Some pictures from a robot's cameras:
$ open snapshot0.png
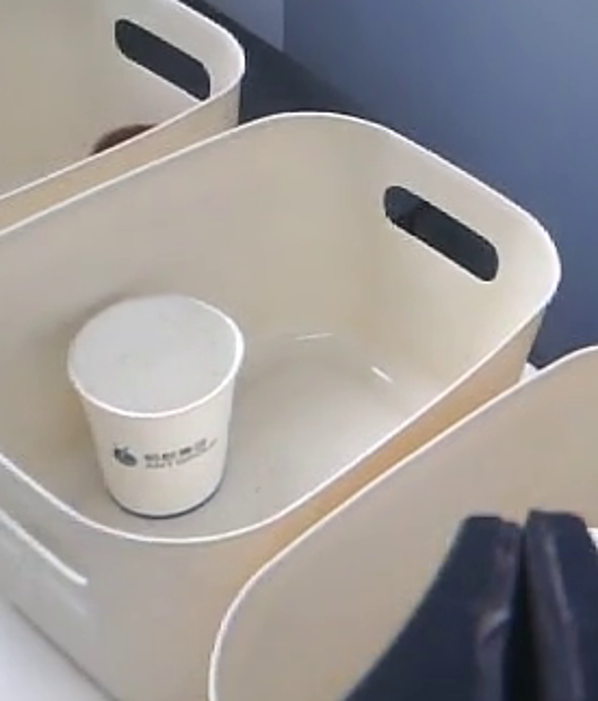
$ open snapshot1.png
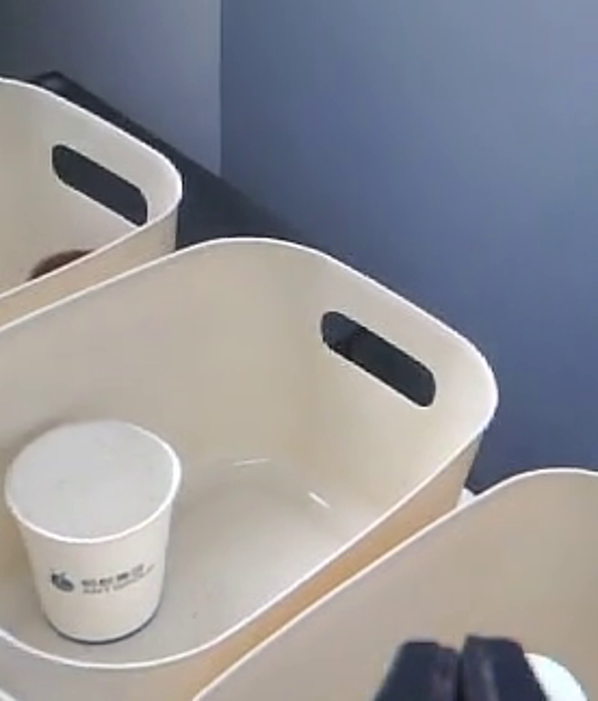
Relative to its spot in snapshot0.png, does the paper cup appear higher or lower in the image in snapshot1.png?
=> lower
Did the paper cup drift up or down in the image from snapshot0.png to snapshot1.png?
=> down
